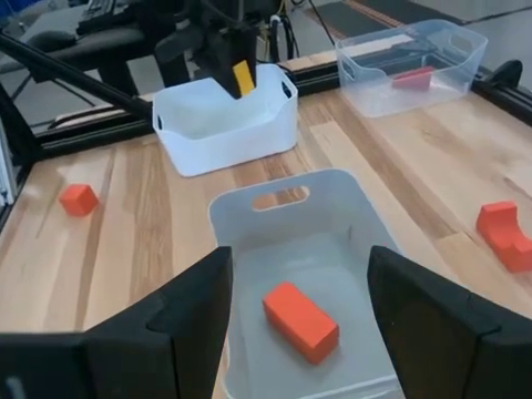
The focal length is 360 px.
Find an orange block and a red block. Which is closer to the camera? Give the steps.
Orange block: at (300, 320), depth: about 28.0 cm
Red block: at (413, 79), depth: about 51.8 cm
Comparison: 28.0 < 51.8
Answer: orange block
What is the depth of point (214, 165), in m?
0.49
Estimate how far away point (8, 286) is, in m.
0.40
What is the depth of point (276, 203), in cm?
40.2
